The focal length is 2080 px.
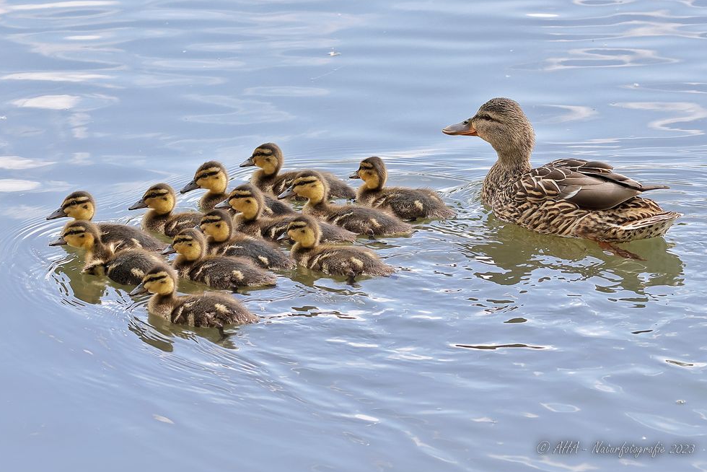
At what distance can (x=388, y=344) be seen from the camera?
33.3 feet

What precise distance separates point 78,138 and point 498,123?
12.1 ft

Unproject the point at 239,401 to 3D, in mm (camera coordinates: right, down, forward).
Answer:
(-510, 739, 9282)

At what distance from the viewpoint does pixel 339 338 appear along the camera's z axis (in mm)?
10289

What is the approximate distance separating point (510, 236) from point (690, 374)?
4075mm

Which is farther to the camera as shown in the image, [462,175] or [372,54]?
[372,54]

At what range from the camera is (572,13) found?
21.0 metres

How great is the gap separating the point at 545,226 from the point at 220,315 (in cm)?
341

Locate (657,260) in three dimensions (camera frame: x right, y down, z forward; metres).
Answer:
(1.77, 0.15, 12.12)

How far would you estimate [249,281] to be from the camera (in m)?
11.7

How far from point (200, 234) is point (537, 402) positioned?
12.5 feet

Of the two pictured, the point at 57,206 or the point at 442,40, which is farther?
the point at 442,40

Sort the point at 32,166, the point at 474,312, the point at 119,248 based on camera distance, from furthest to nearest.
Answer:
the point at 32,166
the point at 119,248
the point at 474,312

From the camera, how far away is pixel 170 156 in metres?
15.8

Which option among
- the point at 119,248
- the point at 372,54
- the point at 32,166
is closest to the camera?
the point at 119,248

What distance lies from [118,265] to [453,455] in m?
4.11

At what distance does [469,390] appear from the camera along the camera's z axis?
367 inches

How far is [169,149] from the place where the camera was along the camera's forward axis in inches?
632

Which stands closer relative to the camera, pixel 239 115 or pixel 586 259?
pixel 586 259

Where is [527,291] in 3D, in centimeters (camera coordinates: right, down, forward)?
(94, 30, 1130)

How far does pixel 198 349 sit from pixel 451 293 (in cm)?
162

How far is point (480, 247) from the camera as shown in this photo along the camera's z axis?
12.9 meters

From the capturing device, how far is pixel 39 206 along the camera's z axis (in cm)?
1443
